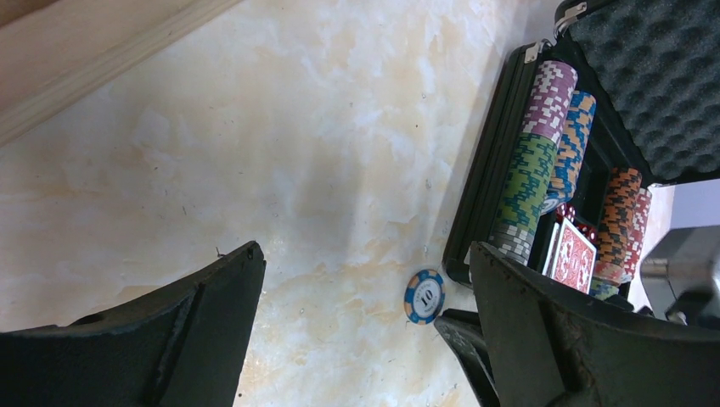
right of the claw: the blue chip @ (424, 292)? Yep.
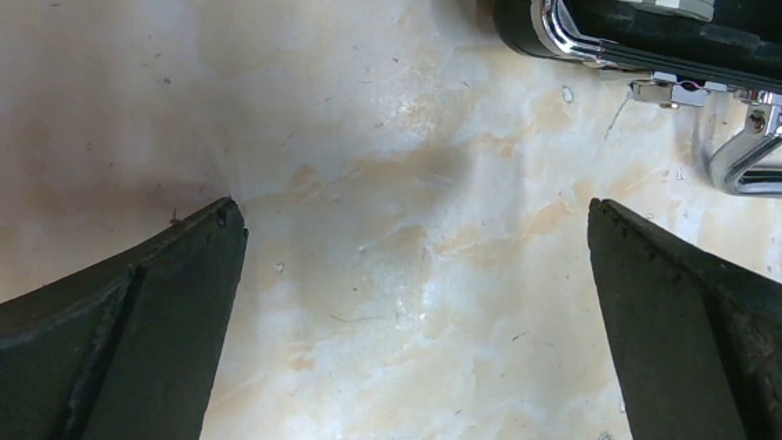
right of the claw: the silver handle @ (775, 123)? Yep.
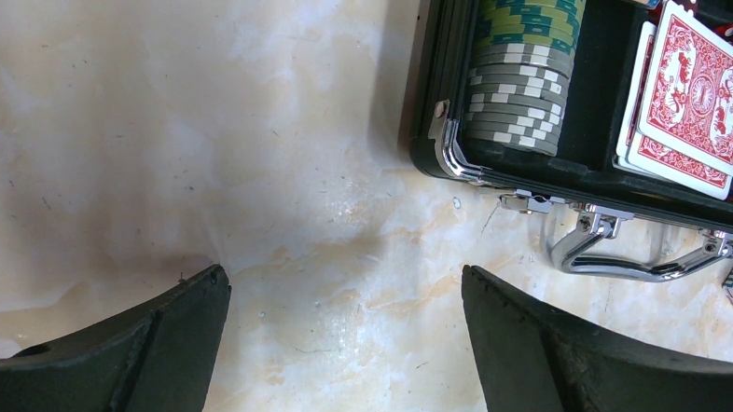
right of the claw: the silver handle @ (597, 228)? Yep.
